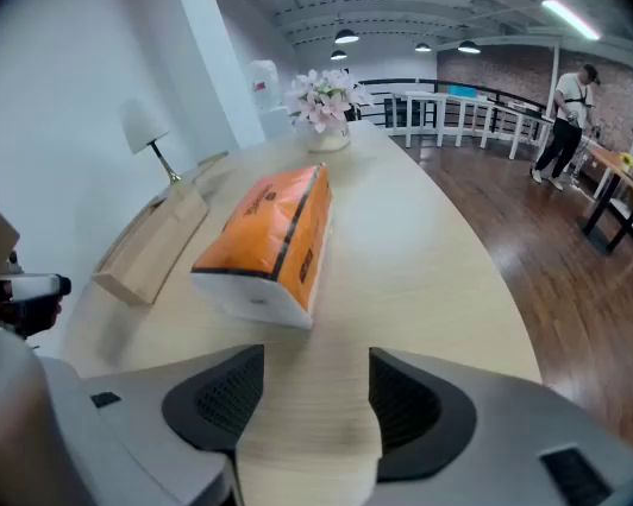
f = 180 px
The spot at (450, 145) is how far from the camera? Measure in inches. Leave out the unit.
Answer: 81.8
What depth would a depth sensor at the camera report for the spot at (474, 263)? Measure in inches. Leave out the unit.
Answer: 5.9
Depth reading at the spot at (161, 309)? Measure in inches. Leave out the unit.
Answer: 8.0
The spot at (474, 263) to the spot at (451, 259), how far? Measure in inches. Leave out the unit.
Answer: 1.0
